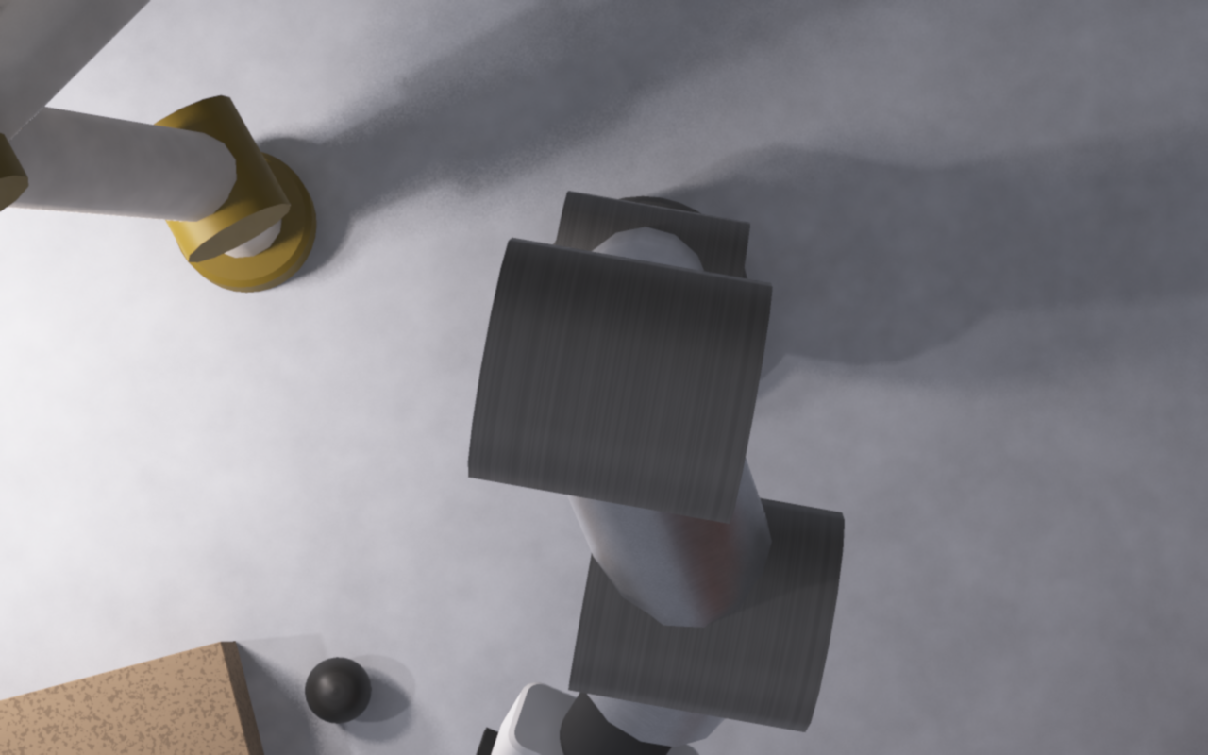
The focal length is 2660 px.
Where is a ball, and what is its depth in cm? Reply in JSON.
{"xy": [338, 690], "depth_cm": 168.9}
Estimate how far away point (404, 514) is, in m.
1.743
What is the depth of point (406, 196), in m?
1.764
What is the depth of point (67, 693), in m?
1.664
